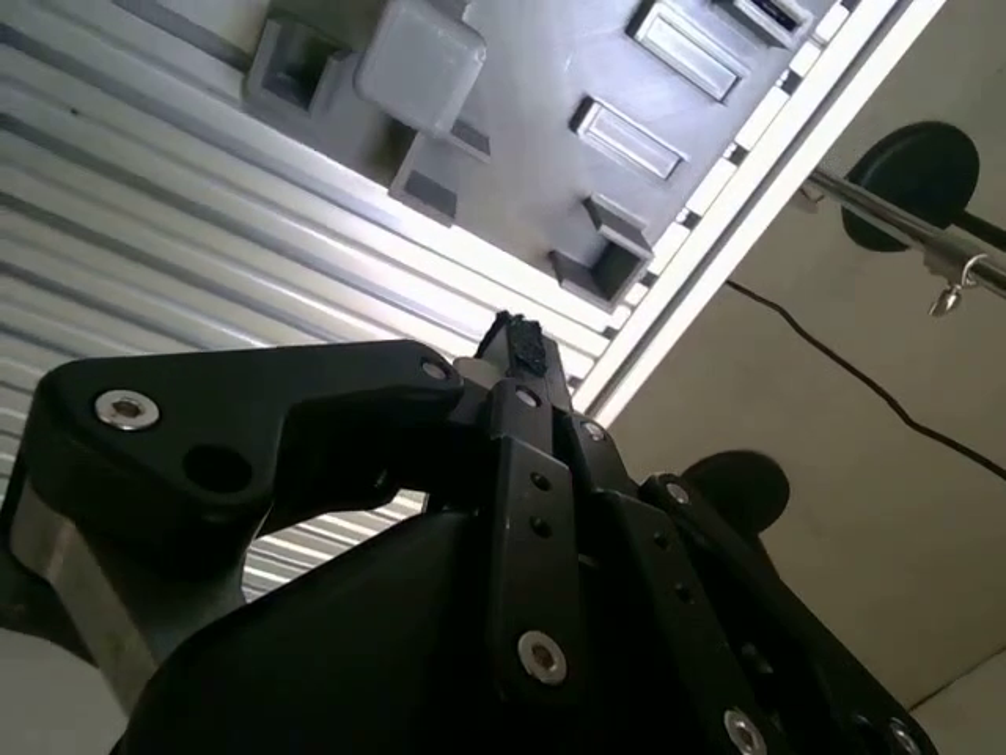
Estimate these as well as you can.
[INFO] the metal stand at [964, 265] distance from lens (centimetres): 44.9
